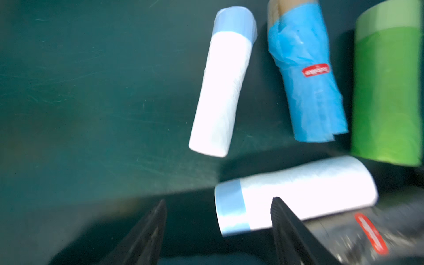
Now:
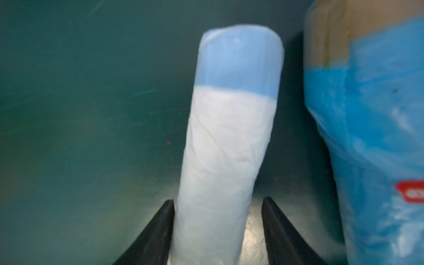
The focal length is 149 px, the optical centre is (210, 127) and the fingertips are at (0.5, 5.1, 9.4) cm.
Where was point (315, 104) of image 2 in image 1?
[271, 46]
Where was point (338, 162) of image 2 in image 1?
[283, 72]
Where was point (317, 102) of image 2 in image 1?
[271, 44]
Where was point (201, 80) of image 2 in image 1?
[216, 30]
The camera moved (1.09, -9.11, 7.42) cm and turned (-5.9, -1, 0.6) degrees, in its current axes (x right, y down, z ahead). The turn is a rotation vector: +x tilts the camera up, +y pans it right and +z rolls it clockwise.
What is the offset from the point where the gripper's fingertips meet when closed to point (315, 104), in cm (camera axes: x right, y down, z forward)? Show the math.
Same point in image 1: (271, 46)
Lens distortion: small, but non-square pixels can throw off triangulation
Estimated depth ~ 8.0 cm
Right of the camera = (x - centre x) * depth / focal length = (315 - 210) * 8.0 / 149 = 5.6 cm
Down from the camera = (y - centre y) * depth / focal length = (104 - 127) * 8.0 / 149 = -1.2 cm
Offset = (right, down, depth) - fingertips = (5.6, -1.2, 8.0) - (0.5, 5.1, 9.4) = (5.1, -6.3, -1.4) cm
Would closing now pinch that exact spot? no
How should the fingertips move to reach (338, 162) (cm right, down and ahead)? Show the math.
Same point in image 1: (283, 72)
Lens distortion: small, but non-square pixels can throw off triangulation
Estimated depth ~ 8.1 cm
Right of the camera = (x - centre x) * depth / focal length = (338 - 210) * 8.1 / 149 = 7.0 cm
Down from the camera = (y - centre y) * depth / focal length = (162 - 127) * 8.1 / 149 = 1.9 cm
Offset = (right, down, depth) - fingertips = (7.0, 1.9, 8.1) - (0.5, 5.1, 9.4) = (6.5, -3.2, -1.3) cm
Would closing now pinch that exact spot? no
